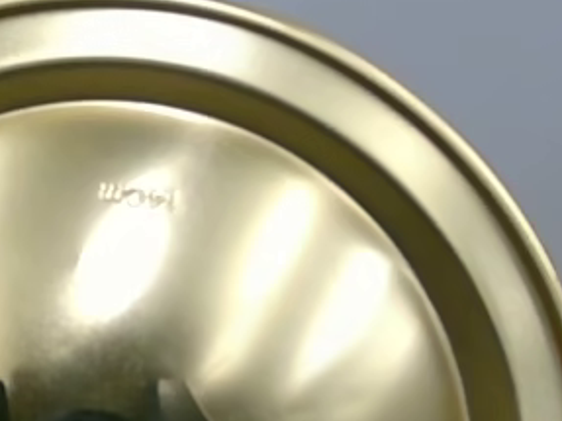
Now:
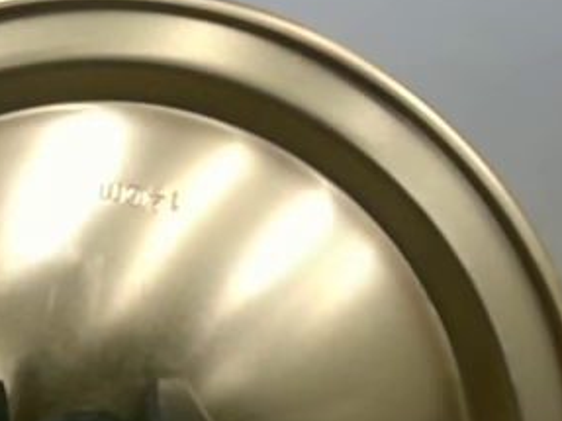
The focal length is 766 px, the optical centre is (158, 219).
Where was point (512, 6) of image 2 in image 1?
out of view
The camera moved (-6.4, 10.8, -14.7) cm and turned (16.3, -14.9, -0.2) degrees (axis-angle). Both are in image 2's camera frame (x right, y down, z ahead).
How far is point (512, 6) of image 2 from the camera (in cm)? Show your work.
Match in image 1: out of view, so can't triangulate
Depth by eye ≈ 49.9 cm
